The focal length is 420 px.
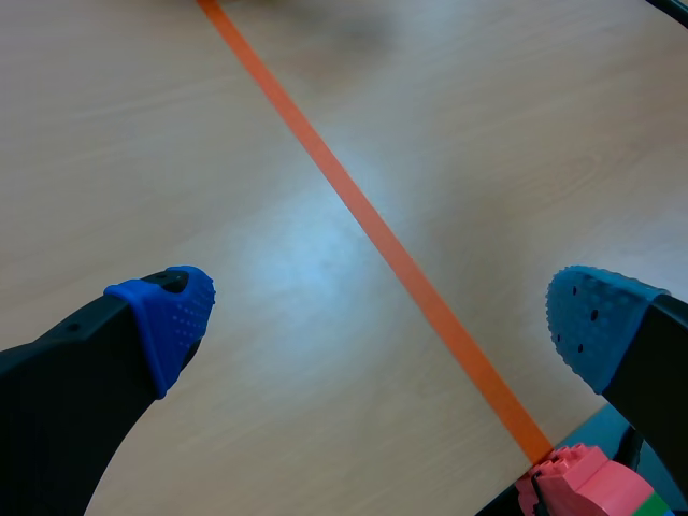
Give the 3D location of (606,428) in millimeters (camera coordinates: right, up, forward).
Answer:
(175, -110, 283)

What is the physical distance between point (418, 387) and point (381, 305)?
2.47 inches

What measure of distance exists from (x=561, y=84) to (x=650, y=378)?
1.589 ft

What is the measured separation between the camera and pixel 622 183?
407 millimetres

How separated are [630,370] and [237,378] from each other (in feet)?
0.758

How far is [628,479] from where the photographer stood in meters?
0.232

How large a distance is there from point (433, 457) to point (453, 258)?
14.9 cm

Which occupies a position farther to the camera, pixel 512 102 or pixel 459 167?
pixel 512 102

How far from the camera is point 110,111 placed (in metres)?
0.360

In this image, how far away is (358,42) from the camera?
452 mm

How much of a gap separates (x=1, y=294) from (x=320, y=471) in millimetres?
238

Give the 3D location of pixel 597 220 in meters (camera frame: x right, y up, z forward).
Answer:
(0.225, 0.041, 0.379)

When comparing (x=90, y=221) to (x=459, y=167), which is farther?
(x=459, y=167)

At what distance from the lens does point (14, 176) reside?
0.318 m

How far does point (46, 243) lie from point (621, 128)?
54.6cm

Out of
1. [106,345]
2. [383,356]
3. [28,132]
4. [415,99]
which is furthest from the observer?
[415,99]

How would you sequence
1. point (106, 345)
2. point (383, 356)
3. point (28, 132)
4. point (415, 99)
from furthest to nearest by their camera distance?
1. point (415, 99)
2. point (28, 132)
3. point (383, 356)
4. point (106, 345)

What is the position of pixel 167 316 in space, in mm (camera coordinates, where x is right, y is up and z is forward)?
(-39, -11, 92)

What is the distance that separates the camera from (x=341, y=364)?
0.931ft

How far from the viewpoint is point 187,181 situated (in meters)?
0.338

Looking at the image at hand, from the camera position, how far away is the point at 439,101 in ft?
1.393

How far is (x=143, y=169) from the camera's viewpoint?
337mm

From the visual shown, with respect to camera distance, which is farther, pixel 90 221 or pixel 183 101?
pixel 183 101
